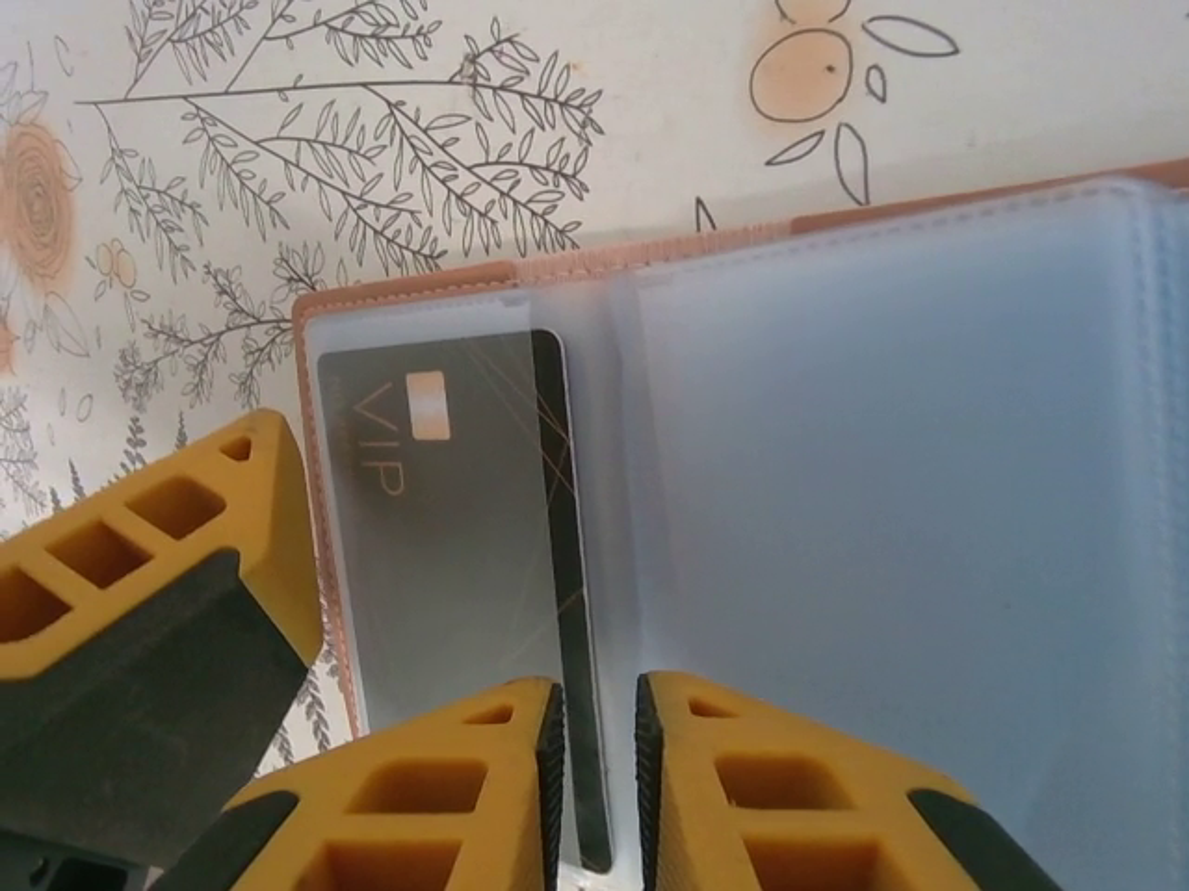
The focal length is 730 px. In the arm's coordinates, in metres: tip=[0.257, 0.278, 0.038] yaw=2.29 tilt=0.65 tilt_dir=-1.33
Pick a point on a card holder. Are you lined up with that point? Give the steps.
Card holder: pixel (892, 483)
Going straight down, the gripper lands at: (671, 654)
Error right in the picture ≈ 0.029 m
Error up in the picture ≈ 0.029 m
Picture right, in the arm's axes = (cos(yaw), sin(yaw)) = (cos(2.29), sin(2.29)) = (-0.659, 0.752)
Picture up, in the arm's axes = (-sin(yaw), cos(yaw)) = (-0.752, -0.659)
Move = error right * picture right + error up * picture up = 0.029 * (-0.659, 0.752) + 0.029 * (-0.752, -0.659) = (-0.041, 0.003) m
Goal = tip + move = (0.257, 0.278) + (-0.041, 0.003) = (0.216, 0.281) m
Distance to move = sqrt((-0.041)^2 + 0.003^2) = 0.041 m
Lined up (within 0.02 m)? 0.041 >= 0.02, so no
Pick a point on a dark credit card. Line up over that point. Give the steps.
Dark credit card: pixel (446, 539)
Going straight down, the gripper lands at: (671, 654)
Error right in the picture ≈ -0.041 m
Error up in the picture ≈ 0.012 m
Picture right, in the arm's axes = (cos(yaw), sin(yaw)) = (cos(2.29), sin(2.29)) = (-0.659, 0.752)
Picture up, in the arm's axes = (-sin(yaw), cos(yaw)) = (-0.752, -0.659)
Move = error right * picture right + error up * picture up = -0.041 * (-0.659, 0.752) + 0.012 * (-0.752, -0.659) = (0.018, -0.039) m
Goal = tip + move = (0.257, 0.278) + (0.018, -0.039) = (0.275, 0.239) m
Distance to move = sqrt(0.018^2 + (-0.039)^2) = 0.043 m
Already lined up (within 0.02 m)? 0.043 >= 0.02, so no
